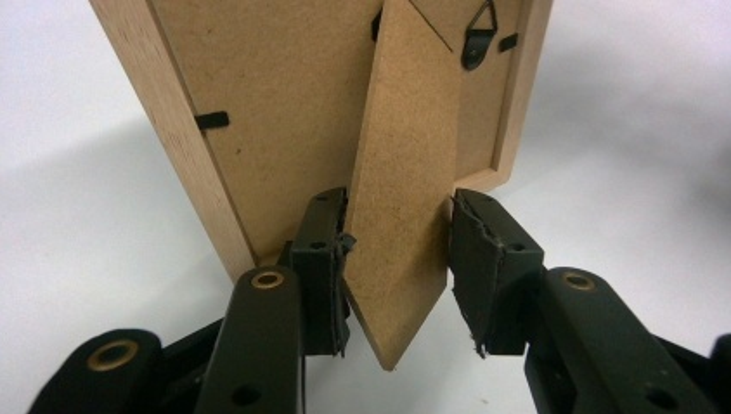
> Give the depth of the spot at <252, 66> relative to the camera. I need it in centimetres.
Approx. 10 centimetres
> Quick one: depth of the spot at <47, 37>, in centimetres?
Approx. 20 centimetres
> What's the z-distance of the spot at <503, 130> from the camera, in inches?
Approx. 6 inches
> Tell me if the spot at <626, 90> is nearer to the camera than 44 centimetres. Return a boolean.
True
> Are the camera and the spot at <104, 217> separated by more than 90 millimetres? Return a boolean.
True
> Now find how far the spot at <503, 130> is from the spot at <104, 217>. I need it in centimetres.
Approx. 17 centimetres
